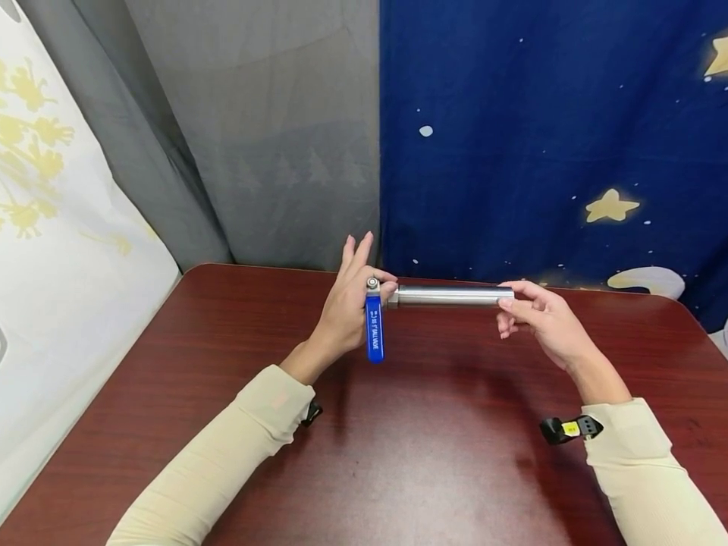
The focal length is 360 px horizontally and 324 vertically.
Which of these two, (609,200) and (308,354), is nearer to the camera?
(308,354)

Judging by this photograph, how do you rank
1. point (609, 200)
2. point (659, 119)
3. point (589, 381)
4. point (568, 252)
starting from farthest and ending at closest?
point (568, 252), point (609, 200), point (659, 119), point (589, 381)

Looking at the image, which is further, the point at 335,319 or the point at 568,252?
the point at 568,252

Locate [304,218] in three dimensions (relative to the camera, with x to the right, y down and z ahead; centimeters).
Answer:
(-11.1, -11.3, 67.4)

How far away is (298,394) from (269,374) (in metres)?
0.038

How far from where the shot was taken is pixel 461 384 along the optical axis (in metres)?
0.545

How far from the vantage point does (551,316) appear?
0.392m

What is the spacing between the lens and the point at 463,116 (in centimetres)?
47.7

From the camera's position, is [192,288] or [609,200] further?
[192,288]

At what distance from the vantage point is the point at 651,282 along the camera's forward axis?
2.191 ft

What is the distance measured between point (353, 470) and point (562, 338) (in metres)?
0.313

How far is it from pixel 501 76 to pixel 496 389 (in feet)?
1.575

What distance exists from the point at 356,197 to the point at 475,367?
363 millimetres

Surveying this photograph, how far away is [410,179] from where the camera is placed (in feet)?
1.822

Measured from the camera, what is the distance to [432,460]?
18.25 inches

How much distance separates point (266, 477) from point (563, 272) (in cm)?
63.1

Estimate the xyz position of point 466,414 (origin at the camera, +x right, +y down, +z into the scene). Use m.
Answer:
(0.148, 0.228, 0.514)

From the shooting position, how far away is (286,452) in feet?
1.538

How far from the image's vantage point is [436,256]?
67.7cm

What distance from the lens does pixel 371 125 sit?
0.504 metres

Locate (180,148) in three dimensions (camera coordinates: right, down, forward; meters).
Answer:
(-0.334, -0.253, 0.670)

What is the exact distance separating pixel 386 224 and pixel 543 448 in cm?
44.1

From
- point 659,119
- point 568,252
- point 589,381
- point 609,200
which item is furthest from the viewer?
point 568,252
